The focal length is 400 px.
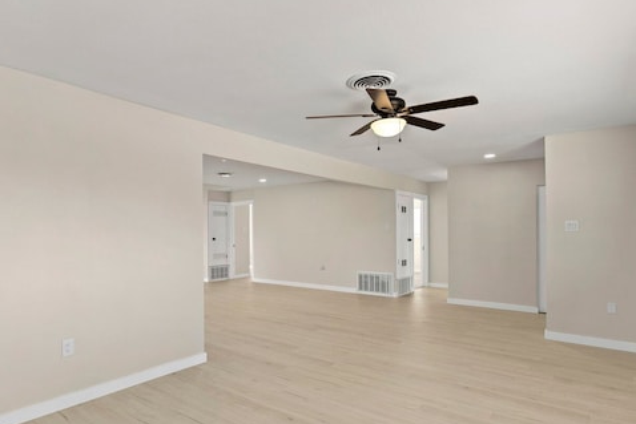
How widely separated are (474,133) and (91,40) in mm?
3960

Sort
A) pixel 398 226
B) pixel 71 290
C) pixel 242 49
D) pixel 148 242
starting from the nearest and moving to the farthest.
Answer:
pixel 242 49 < pixel 71 290 < pixel 148 242 < pixel 398 226

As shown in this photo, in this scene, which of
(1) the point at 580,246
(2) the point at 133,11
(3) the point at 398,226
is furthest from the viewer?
(3) the point at 398,226

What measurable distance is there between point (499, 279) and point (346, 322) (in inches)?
115

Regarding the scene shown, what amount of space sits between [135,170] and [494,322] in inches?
204

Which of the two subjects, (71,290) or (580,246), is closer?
(71,290)

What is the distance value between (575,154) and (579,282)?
1.47m

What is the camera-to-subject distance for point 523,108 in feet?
12.4

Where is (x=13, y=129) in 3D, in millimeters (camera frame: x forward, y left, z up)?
(2581, 2088, 565)

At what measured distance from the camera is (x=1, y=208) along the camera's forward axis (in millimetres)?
2510

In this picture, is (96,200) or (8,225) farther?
(96,200)

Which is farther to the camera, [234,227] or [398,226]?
[234,227]

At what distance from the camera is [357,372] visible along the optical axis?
367 centimetres

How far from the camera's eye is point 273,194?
9.40 meters

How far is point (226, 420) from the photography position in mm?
2677

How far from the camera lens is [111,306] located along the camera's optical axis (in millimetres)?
3098

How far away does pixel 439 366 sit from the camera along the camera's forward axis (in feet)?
12.8

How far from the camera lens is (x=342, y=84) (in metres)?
2.98

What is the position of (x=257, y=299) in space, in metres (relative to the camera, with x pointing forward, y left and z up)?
(7.20, 1.13, -1.62)

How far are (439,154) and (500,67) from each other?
10.6 feet

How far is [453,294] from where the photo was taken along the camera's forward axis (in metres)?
7.23

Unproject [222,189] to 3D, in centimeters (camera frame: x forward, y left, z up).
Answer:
(974, 239, 56)

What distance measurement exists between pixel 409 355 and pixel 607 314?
2332 millimetres
